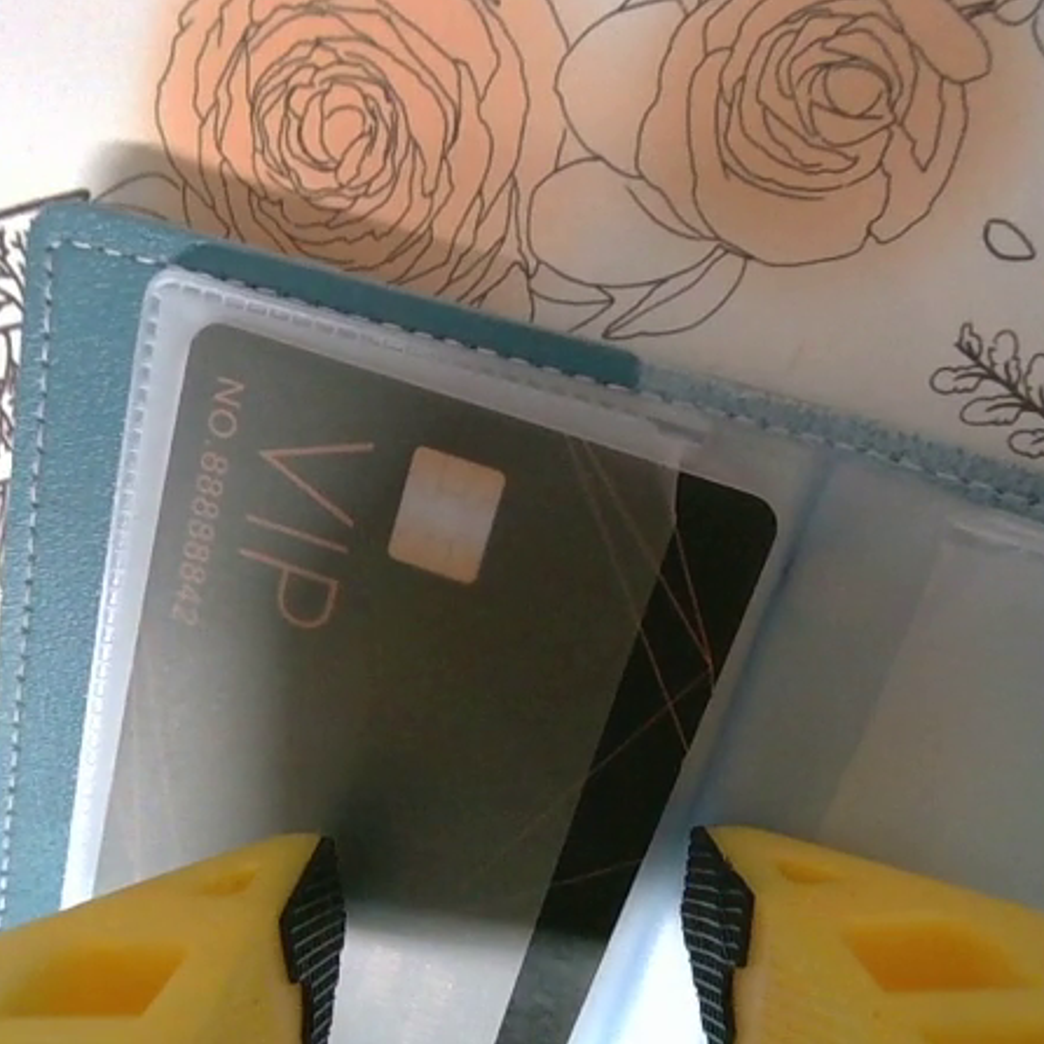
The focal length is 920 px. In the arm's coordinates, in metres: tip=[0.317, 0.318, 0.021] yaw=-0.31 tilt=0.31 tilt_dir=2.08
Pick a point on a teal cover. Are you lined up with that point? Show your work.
Teal cover: at (50, 572)
Spot straight below the gripper: (517, 872)
Offset right in the image: about -0.048 m
Offset up in the image: about 0.031 m
Image right, in the arm's axes = (cos(yaw), sin(yaw)) = (cos(-0.31), sin(-0.31)) = (0.952, -0.305)
Image up, in the arm's axes = (-sin(yaw), cos(yaw)) = (0.305, 0.952)
Move = offset right * image right + offset up * image up = -0.048 * (0.952, -0.305) + 0.031 * (0.305, 0.952) = (-0.036, 0.044) m
Goal = tip + move = (0.317, 0.318) + (-0.036, 0.044) = (0.281, 0.362) m
Length of the move = sqrt((-0.036)^2 + 0.044^2) = 0.057 m
Lined up (within 0.02 m)? 0.057 >= 0.02, so no
